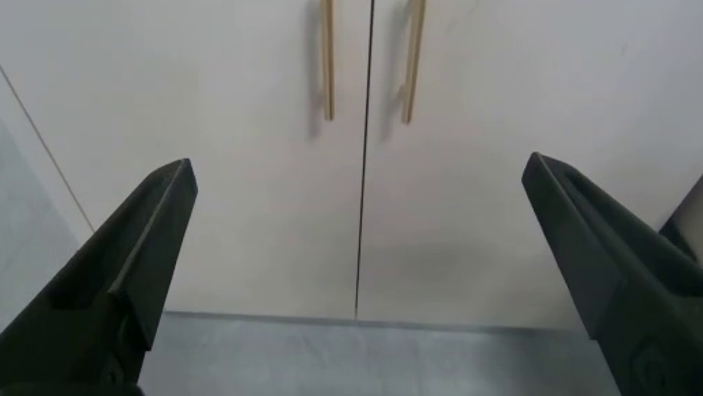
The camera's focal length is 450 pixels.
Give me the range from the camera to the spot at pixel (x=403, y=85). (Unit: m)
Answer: ~0.462 m
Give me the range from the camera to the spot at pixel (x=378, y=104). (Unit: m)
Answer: ~0.477 m
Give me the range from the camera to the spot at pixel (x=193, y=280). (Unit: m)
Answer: ~0.699 m
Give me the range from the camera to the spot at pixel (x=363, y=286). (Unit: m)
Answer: ~0.717 m
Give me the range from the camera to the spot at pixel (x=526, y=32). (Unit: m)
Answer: ~0.420 m
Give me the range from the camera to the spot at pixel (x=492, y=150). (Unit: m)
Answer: ~0.523 m
